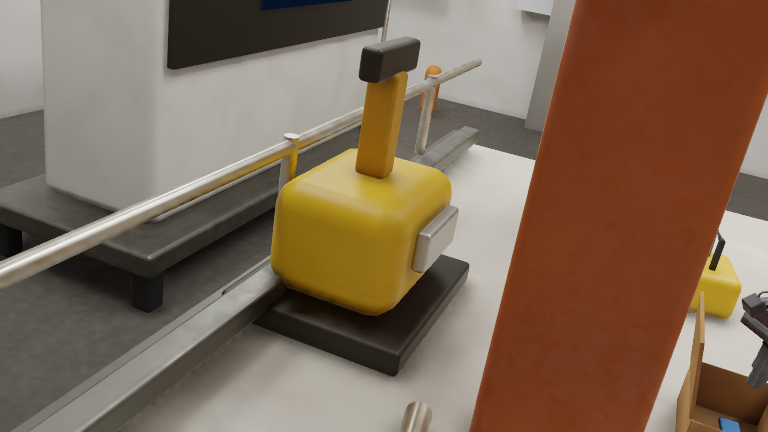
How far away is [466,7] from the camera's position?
6.84m

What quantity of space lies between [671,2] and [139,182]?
8.169ft

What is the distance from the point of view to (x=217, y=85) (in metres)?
3.12

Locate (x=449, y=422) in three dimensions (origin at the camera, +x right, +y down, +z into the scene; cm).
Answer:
(10.5, 33.1, 115.6)

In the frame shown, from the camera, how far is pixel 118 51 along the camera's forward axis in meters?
2.77

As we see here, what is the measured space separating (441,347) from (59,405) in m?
0.66

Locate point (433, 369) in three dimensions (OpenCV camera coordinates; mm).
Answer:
(88, 273, 1285)

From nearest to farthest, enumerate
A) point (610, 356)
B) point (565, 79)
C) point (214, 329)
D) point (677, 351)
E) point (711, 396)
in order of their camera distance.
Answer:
point (565, 79)
point (610, 356)
point (214, 329)
point (711, 396)
point (677, 351)

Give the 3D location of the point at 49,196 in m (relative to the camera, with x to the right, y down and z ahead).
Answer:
(-1.451, -0.085, 3.131)

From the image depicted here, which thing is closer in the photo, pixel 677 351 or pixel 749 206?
pixel 677 351

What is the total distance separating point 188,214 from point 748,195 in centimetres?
456.0

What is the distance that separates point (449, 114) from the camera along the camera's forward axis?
667.7 centimetres

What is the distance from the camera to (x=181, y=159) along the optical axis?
9.955ft

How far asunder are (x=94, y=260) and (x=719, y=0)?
2.99m

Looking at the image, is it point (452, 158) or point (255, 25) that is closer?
point (452, 158)

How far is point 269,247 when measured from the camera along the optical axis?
3.63 meters

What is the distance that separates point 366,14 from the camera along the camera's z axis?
4.28m

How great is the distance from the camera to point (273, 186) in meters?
3.63

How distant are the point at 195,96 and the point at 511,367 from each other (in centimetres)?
229.2

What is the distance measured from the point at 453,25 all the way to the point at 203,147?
433.2 cm

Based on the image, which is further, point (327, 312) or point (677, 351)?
point (677, 351)

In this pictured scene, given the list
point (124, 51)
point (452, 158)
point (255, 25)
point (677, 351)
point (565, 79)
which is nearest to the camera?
point (565, 79)

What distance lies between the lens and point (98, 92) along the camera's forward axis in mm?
2869
